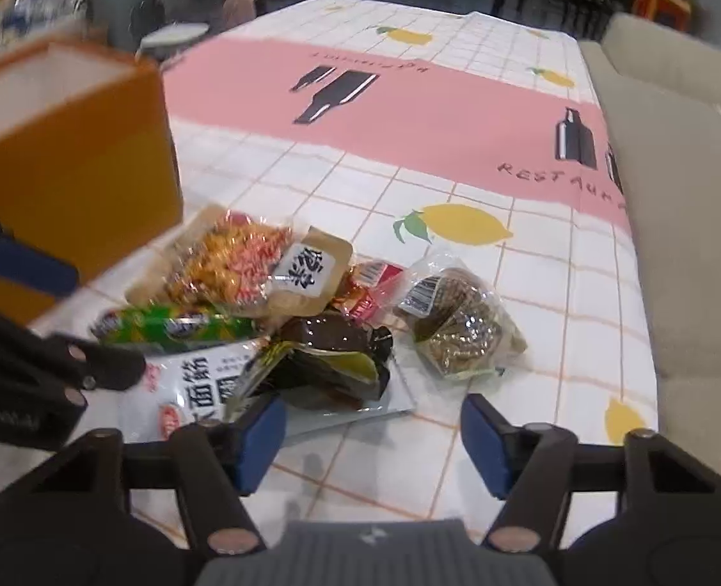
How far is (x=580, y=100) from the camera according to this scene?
0.552 m

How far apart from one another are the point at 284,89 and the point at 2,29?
1548 mm

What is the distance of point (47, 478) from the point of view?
0.218 ft

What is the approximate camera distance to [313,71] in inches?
21.34

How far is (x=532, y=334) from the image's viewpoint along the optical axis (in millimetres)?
261

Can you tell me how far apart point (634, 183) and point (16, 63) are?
0.591 meters

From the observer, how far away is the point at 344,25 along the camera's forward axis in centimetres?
71.9

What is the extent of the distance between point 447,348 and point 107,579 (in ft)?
0.621

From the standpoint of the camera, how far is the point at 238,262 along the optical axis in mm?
242

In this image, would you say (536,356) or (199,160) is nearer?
(536,356)

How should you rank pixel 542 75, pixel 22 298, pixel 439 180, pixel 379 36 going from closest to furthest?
1. pixel 22 298
2. pixel 439 180
3. pixel 542 75
4. pixel 379 36

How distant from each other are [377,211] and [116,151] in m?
0.181

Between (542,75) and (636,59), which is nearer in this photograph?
(542,75)

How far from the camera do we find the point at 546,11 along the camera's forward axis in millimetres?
3197

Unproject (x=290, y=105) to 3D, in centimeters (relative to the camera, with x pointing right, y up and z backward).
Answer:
(-7.2, 19.1, -46.4)

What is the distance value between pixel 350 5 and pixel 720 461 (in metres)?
0.964

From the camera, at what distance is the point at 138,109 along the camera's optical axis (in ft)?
0.795

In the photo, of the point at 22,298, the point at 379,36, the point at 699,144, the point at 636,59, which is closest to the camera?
the point at 22,298

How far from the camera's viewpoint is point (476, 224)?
33.4cm

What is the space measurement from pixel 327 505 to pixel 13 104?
1.355ft

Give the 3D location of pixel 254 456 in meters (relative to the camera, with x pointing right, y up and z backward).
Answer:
(-0.023, -0.036, -0.100)

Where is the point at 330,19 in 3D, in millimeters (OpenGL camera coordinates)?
(-56, 483, -752)

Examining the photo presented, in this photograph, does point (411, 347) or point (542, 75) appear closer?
point (411, 347)
